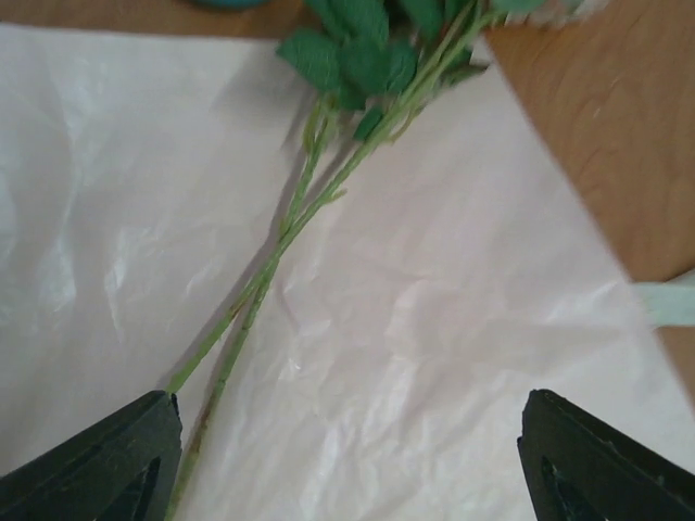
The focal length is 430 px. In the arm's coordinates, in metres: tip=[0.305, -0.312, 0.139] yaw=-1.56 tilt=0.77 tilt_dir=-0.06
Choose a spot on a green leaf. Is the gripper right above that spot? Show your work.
Green leaf: pixel (307, 49)
Spot straight below the gripper: (332, 411)
Gap right in the image ~ -0.016 m
Gap up in the image ~ 0.167 m
Image right, in the arm's axes = (cos(yaw), sin(yaw)) = (cos(-1.56), sin(-1.56)) = (0.011, -1.000)
Image up, in the arm's axes = (-sin(yaw), cos(yaw)) = (1.000, 0.011)
Move = gap right * image right + gap up * image up = -0.016 * (0.011, -1.000) + 0.167 * (1.000, 0.011) = (0.167, 0.018) m
Goal = tip + move = (0.305, -0.312) + (0.167, 0.018) = (0.472, -0.294) m
Distance to move = sqrt(0.167**2 + 0.018**2) = 0.168 m
Lined up (within 0.02 m)? 0.168 >= 0.02, so no
